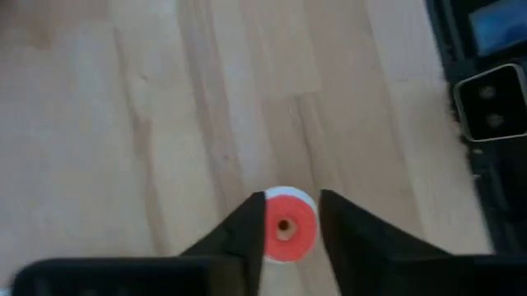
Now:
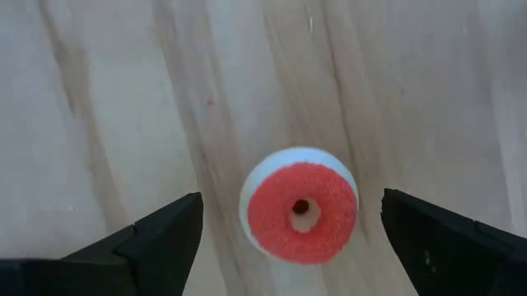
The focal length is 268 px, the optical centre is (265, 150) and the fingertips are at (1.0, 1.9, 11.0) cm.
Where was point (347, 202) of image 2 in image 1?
[311, 220]
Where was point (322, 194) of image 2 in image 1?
[297, 215]
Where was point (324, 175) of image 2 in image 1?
[298, 203]
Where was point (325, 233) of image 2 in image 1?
[299, 239]
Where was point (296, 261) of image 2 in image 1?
[281, 260]
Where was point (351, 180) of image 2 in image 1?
[314, 206]
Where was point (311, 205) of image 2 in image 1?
[291, 223]
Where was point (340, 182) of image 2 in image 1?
[308, 208]
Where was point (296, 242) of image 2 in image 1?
[281, 247]
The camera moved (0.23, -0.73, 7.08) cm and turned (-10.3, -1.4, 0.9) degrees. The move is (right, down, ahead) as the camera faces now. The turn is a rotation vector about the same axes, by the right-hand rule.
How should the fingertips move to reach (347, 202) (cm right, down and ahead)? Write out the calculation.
Match in image 1: (311, 220)
Lens distortion: small
With the camera's turn undone = (311, 220) rotated by (10.3, 1.4, -0.9) degrees = (317, 170)
Shift in y = 170 − 202 = -32 px
Pixels from centre = 170 − 150 = 20 px
Depth = (focal length × move down − pixels from centre × move ahead) / shift = (268 × (-0.73) − 20 × 7.08) / (-32) = (-195.64 − 141.6) / (-32) = -337.24 / (-32) = 10.5 cm
Right of the camera = (x − centre x) × depth / focal length = (347 − 265) × 10.5 / 268 = 3.2 cm
Down from the camera = (y − centre y) × depth / focal length = (202 − 150) × 10.5 / 268 = 2.0 cm
Offset = (right, down, depth) − fingertips = (3.2, 2.0, 10.5) − (1.0, 1.9, 11.0) = (2.2, 0.1, -0.5) cm
If I closed now, would that point be between the fingertips? maybe
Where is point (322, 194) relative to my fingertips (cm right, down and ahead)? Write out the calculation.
Match in image 1: (297, 215)
Lens distortion: small
With the camera's turn undone = (297, 215) rotated by (10.3, 1.4, -0.9) degrees = (303, 165)
Shift in y = 165 − 194 = -29 px
Pixels from centre = 165 − 150 = 15 px
Depth = (focal length × move down − pixels from centre × move ahead) / shift = (268 × (-0.73) − 15 × 7.08) / (-29) = (-195.64 − 106.2) / (-29) = -301.84 / (-29) = 10.4 cm
Right of the camera = (x − centre x) × depth / focal length = (322 − 265) × 10.4 / 268 = 2.2 cm
Down from the camera = (y − centre y) × depth / focal length = (194 − 150) × 10.4 / 268 = 1.7 cm
Offset = (right, down, depth) − fingertips = (2.2, 1.7, 10.4) − (1.0, 1.9, 11.0) = (1.2, -0.2, -0.6) cm
If I closed now, would that point be between the fingertips? yes
